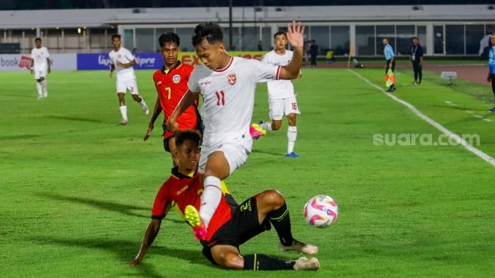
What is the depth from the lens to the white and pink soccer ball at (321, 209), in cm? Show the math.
Edge pixels: (303, 211), (338, 211)
Actual size across the line of sight ≈ 31.5 cm
Apparent size = 338 − 303 = 35 px
Focal length ≈ 920 px
Depth = focal length × actual size ÷ apparent size = 920 × 31.5 ÷ 35 = 828.0 cm
